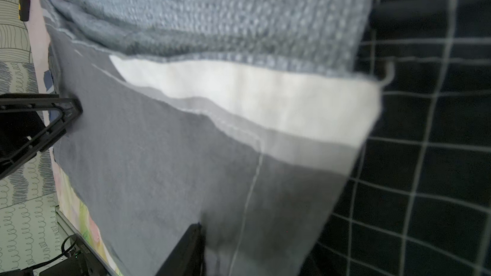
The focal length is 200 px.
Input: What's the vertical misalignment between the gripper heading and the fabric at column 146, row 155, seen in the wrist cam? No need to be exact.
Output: Up 2 cm.
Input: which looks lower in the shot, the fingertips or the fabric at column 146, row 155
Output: The fingertips.
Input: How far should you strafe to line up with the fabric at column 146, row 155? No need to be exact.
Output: Left 6 cm.
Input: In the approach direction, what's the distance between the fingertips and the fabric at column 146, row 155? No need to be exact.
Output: 3 cm.
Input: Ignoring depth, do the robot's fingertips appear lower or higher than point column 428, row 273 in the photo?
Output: Higher.
